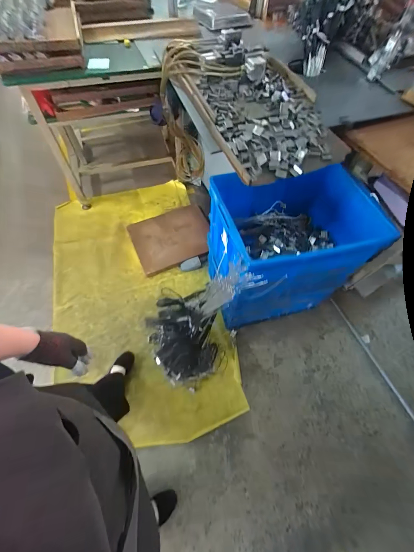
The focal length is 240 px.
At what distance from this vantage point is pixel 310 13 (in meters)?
1.220

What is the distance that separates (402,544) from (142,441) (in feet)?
3.440

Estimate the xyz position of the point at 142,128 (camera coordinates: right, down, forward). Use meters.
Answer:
(-0.583, -1.322, 2.187)

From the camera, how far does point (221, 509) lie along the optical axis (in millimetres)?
951

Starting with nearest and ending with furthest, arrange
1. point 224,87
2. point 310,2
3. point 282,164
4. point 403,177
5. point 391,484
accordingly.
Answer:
point 282,164 → point 403,177 → point 224,87 → point 391,484 → point 310,2

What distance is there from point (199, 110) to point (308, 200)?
0.566m

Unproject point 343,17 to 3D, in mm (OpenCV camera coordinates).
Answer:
(613, -1159, 1094)

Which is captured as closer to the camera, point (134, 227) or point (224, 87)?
point (224, 87)

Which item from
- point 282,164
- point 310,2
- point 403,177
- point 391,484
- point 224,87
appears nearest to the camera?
point 282,164

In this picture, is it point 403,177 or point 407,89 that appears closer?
point 403,177

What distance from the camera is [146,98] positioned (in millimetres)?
1237

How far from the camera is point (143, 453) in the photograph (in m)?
1.059

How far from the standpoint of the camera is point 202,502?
3.188 feet

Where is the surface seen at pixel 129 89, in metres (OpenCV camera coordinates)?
(-0.381, -0.920, 1.198)

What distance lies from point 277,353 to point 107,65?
1.621 meters

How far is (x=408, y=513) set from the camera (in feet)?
3.162

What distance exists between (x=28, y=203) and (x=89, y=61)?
4.002ft

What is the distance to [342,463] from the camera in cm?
102.9

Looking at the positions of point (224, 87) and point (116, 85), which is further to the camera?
point (116, 85)

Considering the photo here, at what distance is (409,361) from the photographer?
4.144ft

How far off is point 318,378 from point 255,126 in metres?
1.151

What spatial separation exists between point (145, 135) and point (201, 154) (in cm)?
87.5

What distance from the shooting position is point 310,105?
3.007ft
